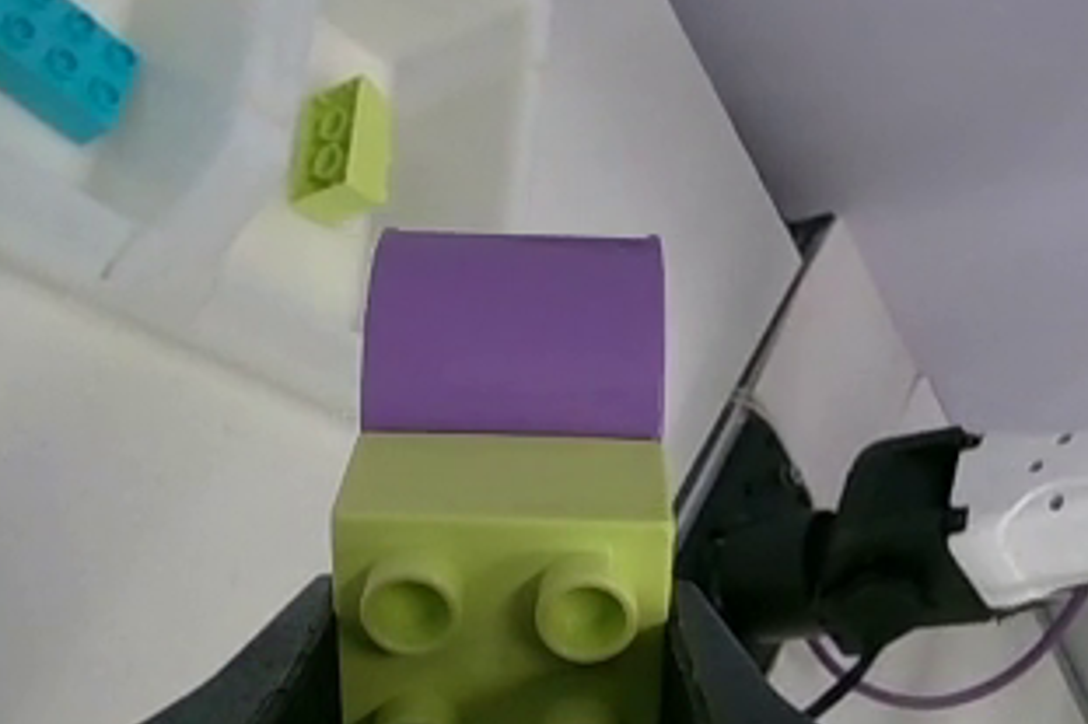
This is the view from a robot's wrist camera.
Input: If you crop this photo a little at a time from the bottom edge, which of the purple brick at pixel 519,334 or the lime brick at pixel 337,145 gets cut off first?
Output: the purple brick
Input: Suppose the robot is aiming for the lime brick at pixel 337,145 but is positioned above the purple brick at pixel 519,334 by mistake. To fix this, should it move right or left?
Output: left
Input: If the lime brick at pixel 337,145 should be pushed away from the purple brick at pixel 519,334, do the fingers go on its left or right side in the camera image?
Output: right
